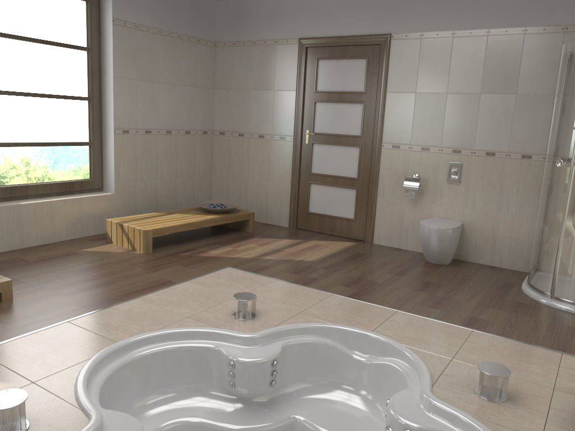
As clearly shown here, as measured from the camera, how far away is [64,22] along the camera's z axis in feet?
15.3

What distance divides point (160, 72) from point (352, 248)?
282cm

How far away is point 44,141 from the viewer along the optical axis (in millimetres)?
4655

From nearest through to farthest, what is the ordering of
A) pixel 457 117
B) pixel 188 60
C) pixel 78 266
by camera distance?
1. pixel 78 266
2. pixel 457 117
3. pixel 188 60

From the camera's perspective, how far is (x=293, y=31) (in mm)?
5496

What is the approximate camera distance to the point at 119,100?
5061mm

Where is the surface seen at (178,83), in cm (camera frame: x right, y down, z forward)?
(-125, -151, 570)

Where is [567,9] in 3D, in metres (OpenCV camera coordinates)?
(2.30, -1.69, 4.09)

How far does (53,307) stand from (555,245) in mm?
3511

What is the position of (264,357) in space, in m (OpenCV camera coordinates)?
(-0.13, 0.78, 2.75)

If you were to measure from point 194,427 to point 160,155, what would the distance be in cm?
356

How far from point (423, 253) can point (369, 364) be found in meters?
2.31

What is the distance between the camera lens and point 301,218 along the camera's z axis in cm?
577

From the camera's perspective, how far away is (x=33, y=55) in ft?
14.6

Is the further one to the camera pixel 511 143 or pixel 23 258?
pixel 511 143

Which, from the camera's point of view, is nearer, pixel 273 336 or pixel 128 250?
pixel 273 336

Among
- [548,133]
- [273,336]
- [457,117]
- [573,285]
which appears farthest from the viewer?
[457,117]

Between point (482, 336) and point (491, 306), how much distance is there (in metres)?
0.62

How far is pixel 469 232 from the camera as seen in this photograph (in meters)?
4.75

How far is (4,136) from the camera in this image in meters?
4.35

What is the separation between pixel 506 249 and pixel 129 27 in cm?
426

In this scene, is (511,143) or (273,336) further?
(511,143)

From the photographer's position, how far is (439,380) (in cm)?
250
